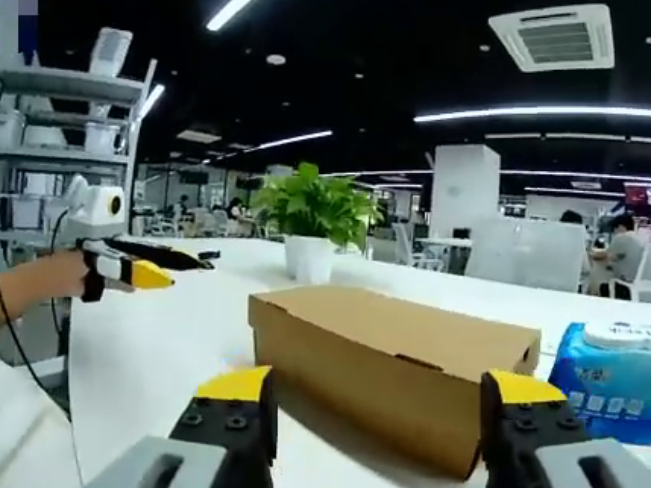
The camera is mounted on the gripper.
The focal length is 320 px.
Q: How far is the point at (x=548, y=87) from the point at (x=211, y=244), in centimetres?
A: I get 355.9 cm.
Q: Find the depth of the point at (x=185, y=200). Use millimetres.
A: I'd estimate 5615 mm.
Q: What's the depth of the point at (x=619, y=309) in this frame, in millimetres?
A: Maybe 585 mm.
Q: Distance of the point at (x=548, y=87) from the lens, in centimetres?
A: Looks like 253.6 cm.
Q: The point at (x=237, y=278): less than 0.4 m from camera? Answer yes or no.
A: no
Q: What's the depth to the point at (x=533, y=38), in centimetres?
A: Looks like 170.5 cm.
